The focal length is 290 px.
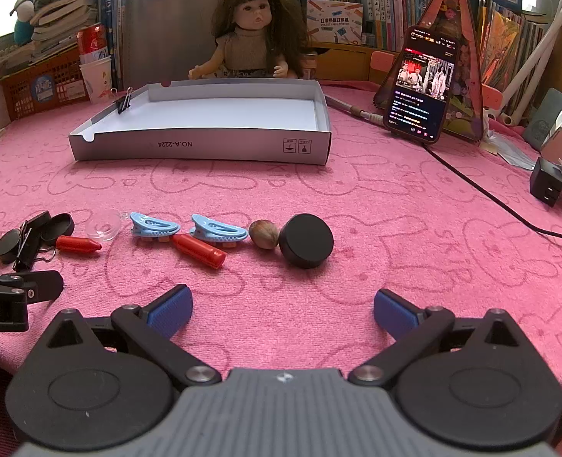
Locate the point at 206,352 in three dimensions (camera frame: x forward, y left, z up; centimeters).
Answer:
(13.5, 3.8, -6.4)

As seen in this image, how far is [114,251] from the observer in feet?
0.60

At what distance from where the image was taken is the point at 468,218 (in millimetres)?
222

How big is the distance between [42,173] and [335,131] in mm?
386

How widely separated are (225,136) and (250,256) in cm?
13.2

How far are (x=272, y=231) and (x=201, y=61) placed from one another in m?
0.53

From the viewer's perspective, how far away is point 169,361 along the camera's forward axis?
0.202ft

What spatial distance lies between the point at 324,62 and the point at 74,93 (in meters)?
0.61

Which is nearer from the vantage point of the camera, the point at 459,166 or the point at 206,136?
the point at 206,136

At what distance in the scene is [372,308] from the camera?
15.7 centimetres

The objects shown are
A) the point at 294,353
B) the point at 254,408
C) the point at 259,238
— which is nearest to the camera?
the point at 254,408

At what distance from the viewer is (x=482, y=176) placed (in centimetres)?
28.6

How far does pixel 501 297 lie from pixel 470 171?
196mm

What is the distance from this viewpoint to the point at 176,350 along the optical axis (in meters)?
0.07

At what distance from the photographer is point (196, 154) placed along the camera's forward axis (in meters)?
0.27

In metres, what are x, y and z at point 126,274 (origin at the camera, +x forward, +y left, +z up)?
(0.169, 0.102, -0.031)

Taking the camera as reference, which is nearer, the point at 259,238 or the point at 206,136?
the point at 259,238

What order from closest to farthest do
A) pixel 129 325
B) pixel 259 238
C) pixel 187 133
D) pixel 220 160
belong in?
pixel 129 325 → pixel 259 238 → pixel 187 133 → pixel 220 160

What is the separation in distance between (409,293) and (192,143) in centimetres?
23.2

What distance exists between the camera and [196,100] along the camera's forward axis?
43.6 centimetres

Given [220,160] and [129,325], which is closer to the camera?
[129,325]

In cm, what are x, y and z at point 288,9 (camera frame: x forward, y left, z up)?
(41.4, -1.2, 40.0)

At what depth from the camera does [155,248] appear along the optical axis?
188mm
